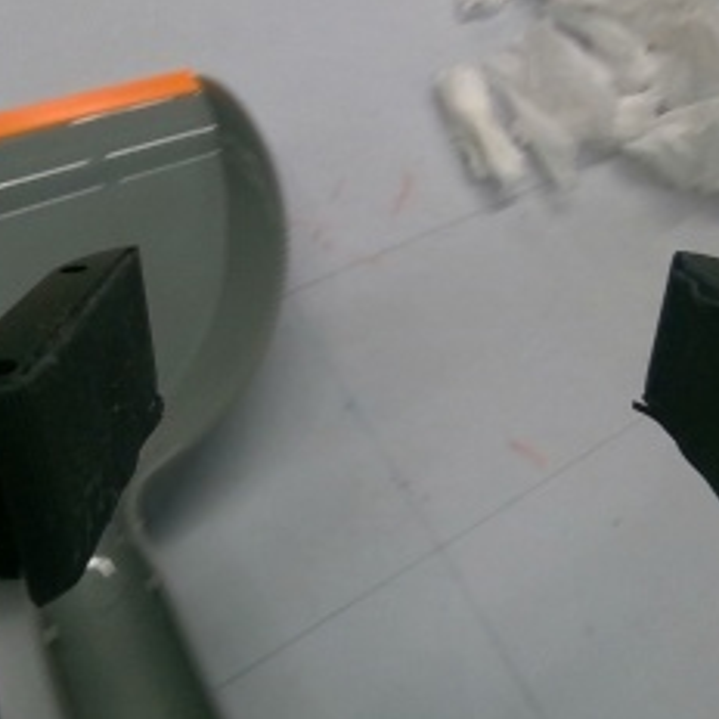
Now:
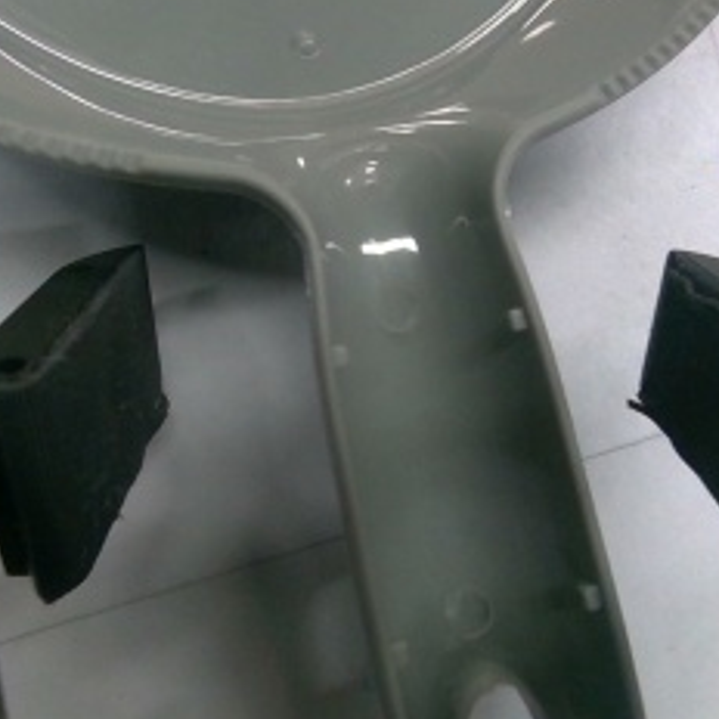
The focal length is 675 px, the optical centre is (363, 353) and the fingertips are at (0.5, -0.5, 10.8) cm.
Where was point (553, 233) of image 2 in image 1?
[233, 498]
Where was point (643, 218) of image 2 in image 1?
[295, 473]
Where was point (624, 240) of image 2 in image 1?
[285, 491]
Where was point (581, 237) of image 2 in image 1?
[253, 495]
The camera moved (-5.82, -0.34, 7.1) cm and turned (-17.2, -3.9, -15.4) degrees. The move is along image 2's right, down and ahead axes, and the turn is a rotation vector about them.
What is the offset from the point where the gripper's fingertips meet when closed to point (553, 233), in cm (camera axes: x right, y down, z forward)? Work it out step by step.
In image 1: (233, 498)
Lens distortion: small
Corrected for the turn = (233, 498) rotated by (17.2, 3.9, 15.4) degrees = (275, 262)
Disparity in x = 275 - 553 = -278 px
Pixels from centre = 275 - 363 = -88 px
Depth = (focal length * move right - pixels from centre * move ahead) / disparity = (675 * (-5.82) - (-88) * 7.1) / (-278) = (-3928.5 - (-624.8)) / (-278) = -3303.7 / (-278) = 11.9 cm
Right of the camera = (x - centre x) * depth / focal length = (553 - 363) * 11.9 / 675 = 3.3 cm
Down from the camera = (y - centre y) * depth / focal length = (233 - 353) * 11.9 / 675 = -2.1 cm
From the fingertips = (right, down, depth) - fingertips = (3.3, -2.1, 11.9) - (0.5, -0.5, 10.8) = (2.8, -1.6, 1.1) cm
Between the fingers? no
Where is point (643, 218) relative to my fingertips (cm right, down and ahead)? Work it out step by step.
In image 1: (295, 473)
Lens distortion: small
Corrected for the turn = (295, 473) rotated by (17.2, 3.9, 15.4) degrees = (339, 255)
Disparity in x = 339 - 643 = -304 px
Pixels from centre = 339 - 363 = -24 px
Depth = (focal length * move right - pixels from centre * move ahead) / disparity = (675 * (-5.82) - (-24) * 7.1) / (-304) = (-3928.5 - (-170.4)) / (-304) = -3758.1 / (-304) = 12.4 cm
Right of the camera = (x - centre x) * depth / focal length = (643 - 363) * 12.4 / 675 = 5.1 cm
Down from the camera = (y - centre y) * depth / focal length = (218 - 353) * 12.4 / 675 = -2.5 cm
From the fingertips = (right, down, depth) - fingertips = (5.1, -2.5, 12.4) - (0.5, -0.5, 10.8) = (4.6, -2.0, 1.6) cm
Between the fingers? no
